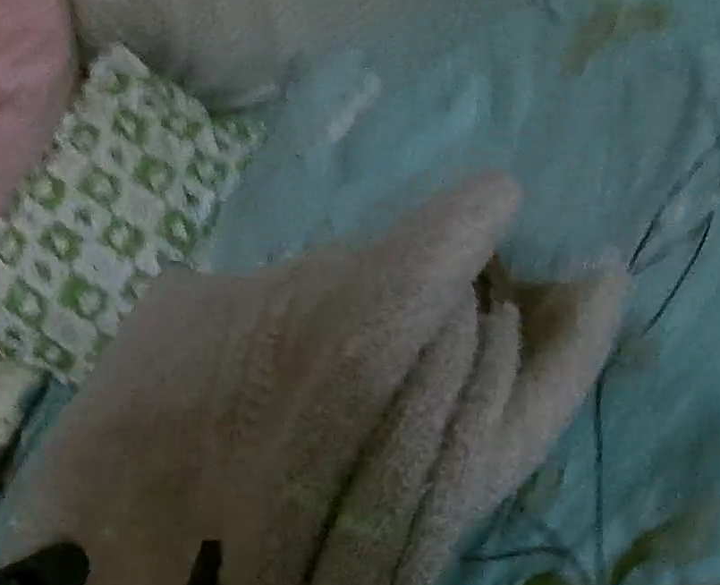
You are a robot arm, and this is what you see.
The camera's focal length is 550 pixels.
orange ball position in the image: Not in view.
the spot at (85, 70) depth from viewpoint: 22.5in.
lens-to-spot at (500, 343) distance: 4.8in.
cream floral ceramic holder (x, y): No cream floral ceramic holder in this image.
